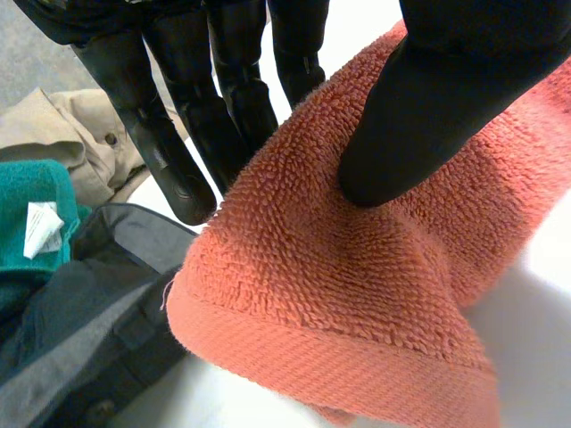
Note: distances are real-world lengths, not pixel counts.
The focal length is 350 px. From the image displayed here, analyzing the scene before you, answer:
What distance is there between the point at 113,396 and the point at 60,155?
28.4 centimetres

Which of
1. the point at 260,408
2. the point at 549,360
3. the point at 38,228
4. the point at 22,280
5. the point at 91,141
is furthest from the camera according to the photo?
the point at 91,141

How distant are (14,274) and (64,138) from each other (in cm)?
17.4

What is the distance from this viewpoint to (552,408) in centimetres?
10.8

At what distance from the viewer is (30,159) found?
13.74 inches

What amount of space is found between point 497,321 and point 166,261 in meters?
0.24

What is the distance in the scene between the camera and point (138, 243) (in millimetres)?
310

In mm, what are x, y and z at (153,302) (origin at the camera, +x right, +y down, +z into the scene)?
(-64, 41, 167)

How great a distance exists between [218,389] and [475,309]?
0.446 ft

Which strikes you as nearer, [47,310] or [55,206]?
[47,310]

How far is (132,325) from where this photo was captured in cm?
15.9

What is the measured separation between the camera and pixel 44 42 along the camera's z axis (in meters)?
0.51

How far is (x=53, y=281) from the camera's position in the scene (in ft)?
0.69

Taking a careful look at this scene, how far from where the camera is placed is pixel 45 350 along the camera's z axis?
0.16 metres

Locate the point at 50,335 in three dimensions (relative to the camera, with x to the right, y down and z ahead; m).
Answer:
(-0.119, 0.060, 0.175)

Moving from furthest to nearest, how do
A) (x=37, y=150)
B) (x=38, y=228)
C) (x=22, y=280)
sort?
(x=37, y=150) > (x=38, y=228) > (x=22, y=280)

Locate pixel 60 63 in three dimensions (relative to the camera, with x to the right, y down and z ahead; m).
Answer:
(-0.344, -0.233, 0.527)

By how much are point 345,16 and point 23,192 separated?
375mm

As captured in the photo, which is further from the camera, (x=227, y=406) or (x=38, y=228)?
(x=38, y=228)

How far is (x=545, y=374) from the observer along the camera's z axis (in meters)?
0.11

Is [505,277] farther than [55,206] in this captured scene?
No

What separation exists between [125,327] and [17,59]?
550 millimetres

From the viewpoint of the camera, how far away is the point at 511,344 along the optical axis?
124 millimetres
